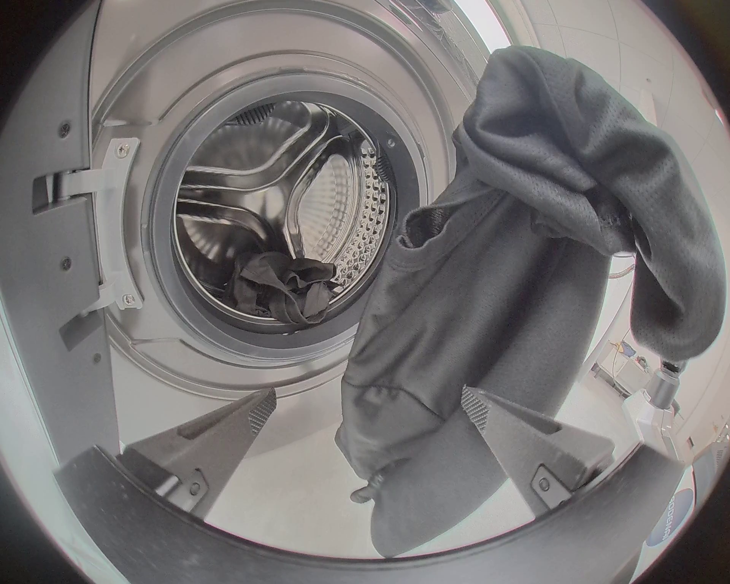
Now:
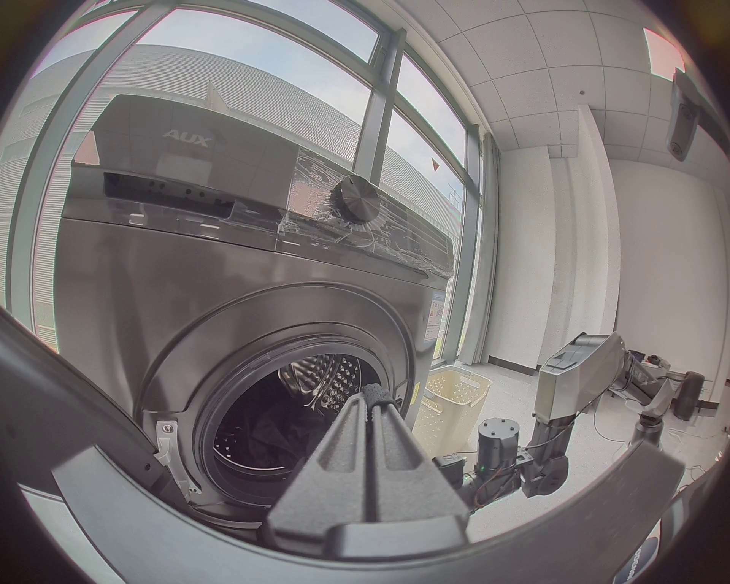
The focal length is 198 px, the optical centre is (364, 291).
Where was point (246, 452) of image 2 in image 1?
[229, 296]
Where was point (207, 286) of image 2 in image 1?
out of view
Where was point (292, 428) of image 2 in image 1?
[291, 276]
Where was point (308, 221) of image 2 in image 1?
out of view
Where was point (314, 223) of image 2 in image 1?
out of view
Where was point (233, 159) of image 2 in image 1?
out of view
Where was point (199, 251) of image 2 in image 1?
out of view
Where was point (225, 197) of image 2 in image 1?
out of view
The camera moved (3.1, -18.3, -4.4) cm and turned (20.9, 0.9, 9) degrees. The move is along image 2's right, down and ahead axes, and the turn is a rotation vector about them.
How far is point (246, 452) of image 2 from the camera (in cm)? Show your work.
Same point in image 1: (229, 296)
Lens distortion: too large to triangulate
Estimated depth ~ 28.8 cm
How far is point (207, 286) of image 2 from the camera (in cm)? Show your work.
Same point in image 1: out of view, so can't triangulate
Estimated depth ~ 13.8 cm
